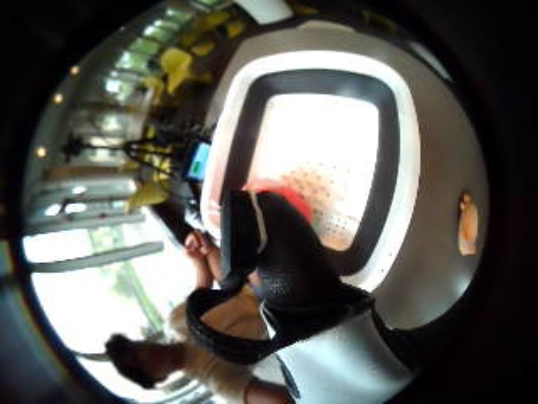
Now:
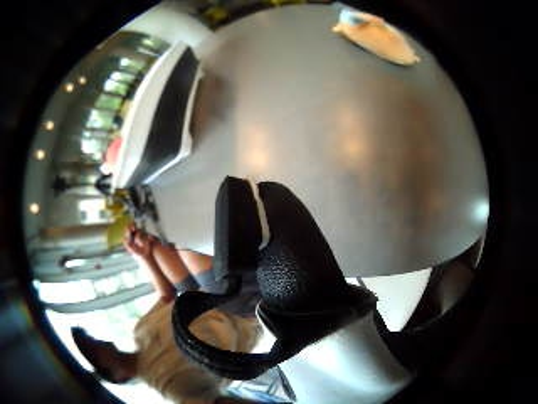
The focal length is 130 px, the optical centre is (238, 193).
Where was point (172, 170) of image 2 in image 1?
hidden
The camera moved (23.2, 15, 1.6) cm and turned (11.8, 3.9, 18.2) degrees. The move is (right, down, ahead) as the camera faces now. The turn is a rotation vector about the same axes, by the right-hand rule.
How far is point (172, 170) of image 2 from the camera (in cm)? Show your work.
Match in image 1: hidden, so can't triangulate
Estimated depth ~ 21.5 cm
